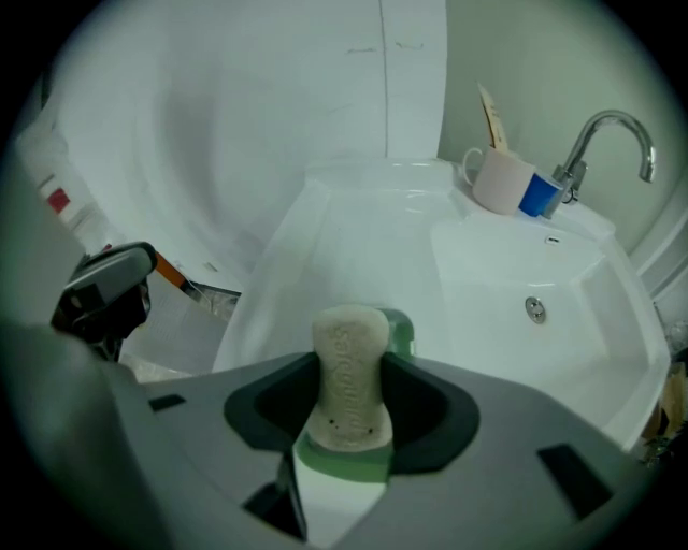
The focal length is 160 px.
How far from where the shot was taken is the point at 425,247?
0.200 m

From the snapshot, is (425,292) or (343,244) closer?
(425,292)

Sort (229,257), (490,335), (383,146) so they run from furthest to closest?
(229,257), (383,146), (490,335)

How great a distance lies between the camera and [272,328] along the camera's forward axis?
5.45 inches

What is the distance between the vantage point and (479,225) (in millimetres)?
214

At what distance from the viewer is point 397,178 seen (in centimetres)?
26.4

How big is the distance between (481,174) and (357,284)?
265 mm

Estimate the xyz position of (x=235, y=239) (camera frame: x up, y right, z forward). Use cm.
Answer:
(13.3, -42.6, 54.7)

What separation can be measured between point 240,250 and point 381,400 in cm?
71.6

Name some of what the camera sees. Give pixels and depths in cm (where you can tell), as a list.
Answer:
- pale pink cup [497, 179]
- green soap dish [402, 331]: 11.4 cm
- chrome tap [589, 131]
- small blue cup [536, 196]
- chrome drain fitting [535, 308]

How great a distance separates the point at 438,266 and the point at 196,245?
99.8 centimetres

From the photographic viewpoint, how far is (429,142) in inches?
8.80

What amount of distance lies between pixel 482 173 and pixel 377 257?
8.85 inches

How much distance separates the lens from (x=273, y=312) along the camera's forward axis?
148mm

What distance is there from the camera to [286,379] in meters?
0.067

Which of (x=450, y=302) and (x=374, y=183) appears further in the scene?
(x=374, y=183)

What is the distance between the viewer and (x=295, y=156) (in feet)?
0.951

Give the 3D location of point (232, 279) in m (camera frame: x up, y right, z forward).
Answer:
(-0.039, -0.691, 0.867)
